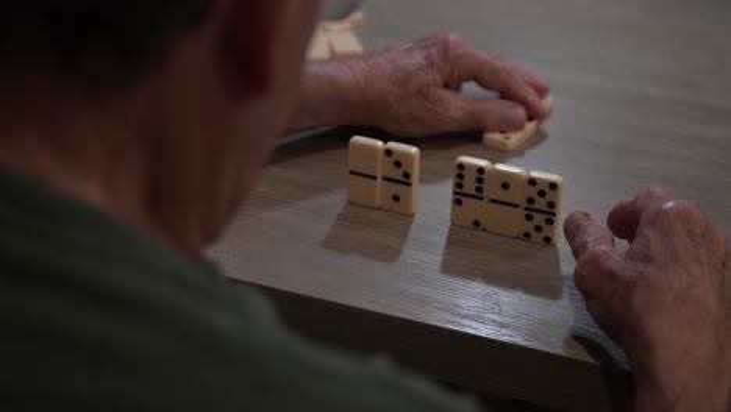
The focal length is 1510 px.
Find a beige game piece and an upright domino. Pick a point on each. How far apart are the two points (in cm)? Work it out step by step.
Beige game piece: pixel (505, 200), depth ≈ 100.4 cm
Upright domino: pixel (542, 208), depth ≈ 99.4 cm
Gap in the image plane ≈ 2.4 cm
Depth gap = 100.4 - 99.4 = 1.0 cm
Total distance = sqrt(gap in the image plane^2 + depth gap^2) = sqrt(2.4^2 + 1.0^2) = 2.6 cm
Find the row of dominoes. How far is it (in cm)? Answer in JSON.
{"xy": [470, 191], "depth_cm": 100.7}
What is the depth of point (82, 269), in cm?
58.8
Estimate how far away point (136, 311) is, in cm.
59.2
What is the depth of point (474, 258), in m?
0.99
